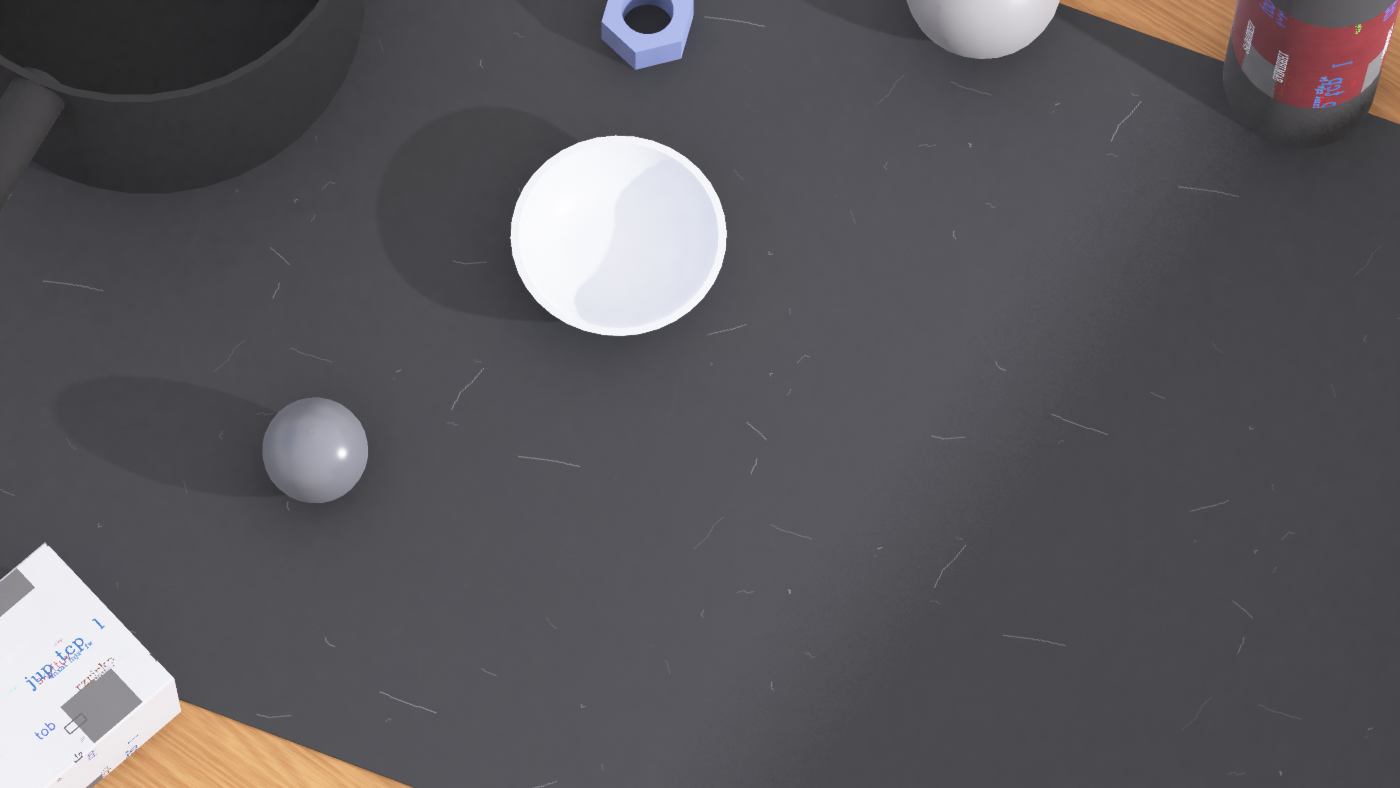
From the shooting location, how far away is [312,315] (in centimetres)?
241.7

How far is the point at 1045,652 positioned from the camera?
2372 millimetres

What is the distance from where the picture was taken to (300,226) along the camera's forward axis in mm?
2430

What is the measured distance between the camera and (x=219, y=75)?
2447 mm

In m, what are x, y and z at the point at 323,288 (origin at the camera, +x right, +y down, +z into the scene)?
(-0.145, -0.041, 2.421)

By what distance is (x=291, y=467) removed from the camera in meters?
2.359

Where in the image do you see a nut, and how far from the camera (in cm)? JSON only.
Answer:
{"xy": [647, 44], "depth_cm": 244.0}

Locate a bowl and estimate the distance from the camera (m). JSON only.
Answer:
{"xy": [618, 235], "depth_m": 2.425}

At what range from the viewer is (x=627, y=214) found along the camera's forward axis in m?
2.429

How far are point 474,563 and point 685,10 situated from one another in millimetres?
236

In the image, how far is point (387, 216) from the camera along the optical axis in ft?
7.978

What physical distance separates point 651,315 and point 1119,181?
0.191 m

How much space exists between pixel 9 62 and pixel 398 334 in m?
0.186

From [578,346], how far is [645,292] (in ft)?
0.109

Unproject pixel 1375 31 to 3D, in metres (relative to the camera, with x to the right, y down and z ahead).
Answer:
(0.253, -0.136, 2.355)

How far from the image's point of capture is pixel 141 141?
238.2 centimetres
